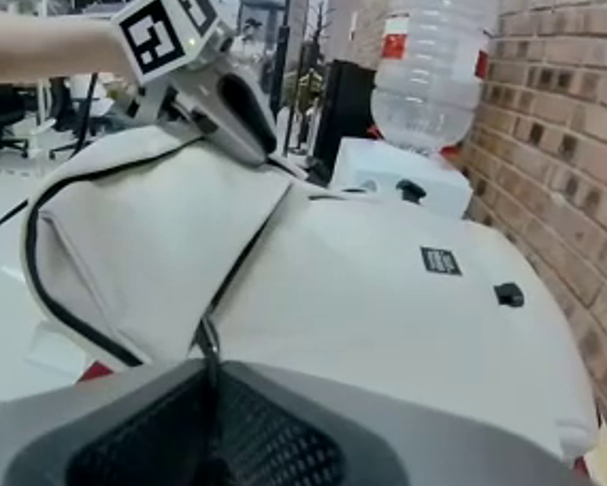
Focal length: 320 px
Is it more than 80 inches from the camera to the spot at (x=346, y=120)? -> nope
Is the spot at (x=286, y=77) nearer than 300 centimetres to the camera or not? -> yep
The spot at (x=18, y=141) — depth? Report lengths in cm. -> about 228 centimetres
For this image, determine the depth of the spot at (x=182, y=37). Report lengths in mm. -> about 203 millimetres
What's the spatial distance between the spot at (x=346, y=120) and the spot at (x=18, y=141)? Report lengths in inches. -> about 127 inches
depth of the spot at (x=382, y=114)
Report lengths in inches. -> about 30 inches
